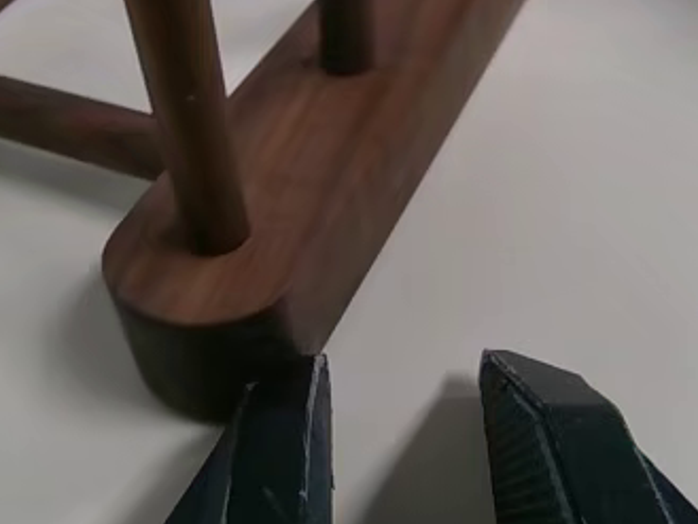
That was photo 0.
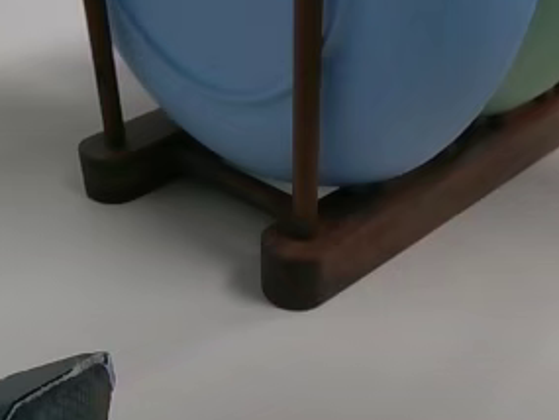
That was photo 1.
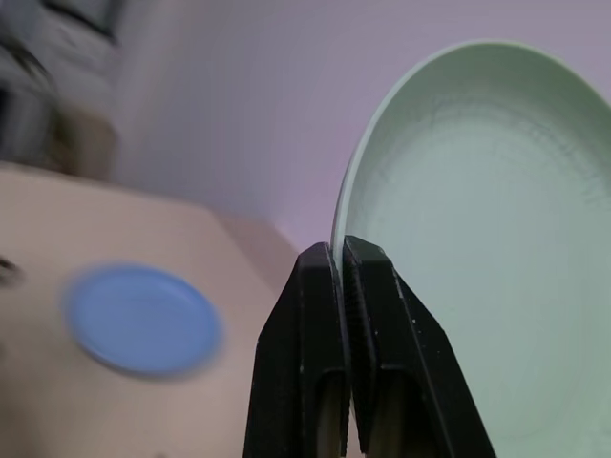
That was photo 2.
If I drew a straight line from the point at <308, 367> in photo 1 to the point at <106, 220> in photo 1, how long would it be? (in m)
Approximately 0.110 m.
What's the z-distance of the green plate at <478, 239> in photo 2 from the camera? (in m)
Close to 0.137 m.
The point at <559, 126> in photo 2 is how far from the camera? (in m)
Roughly 0.156 m from the viewpoint.
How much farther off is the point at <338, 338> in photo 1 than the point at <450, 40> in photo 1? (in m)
0.034 m farther.
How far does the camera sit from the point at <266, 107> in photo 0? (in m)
0.107 m, roughly.
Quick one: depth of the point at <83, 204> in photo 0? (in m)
It's 0.126 m away.
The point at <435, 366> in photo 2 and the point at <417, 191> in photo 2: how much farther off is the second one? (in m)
by 0.066 m
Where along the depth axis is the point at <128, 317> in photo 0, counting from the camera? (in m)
Approximately 0.089 m.
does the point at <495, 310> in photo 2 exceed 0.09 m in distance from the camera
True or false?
True.
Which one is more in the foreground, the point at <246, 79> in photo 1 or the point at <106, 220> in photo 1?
I'd say the point at <246, 79> in photo 1.
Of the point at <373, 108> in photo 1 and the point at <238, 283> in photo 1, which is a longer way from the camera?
The point at <238, 283> in photo 1.
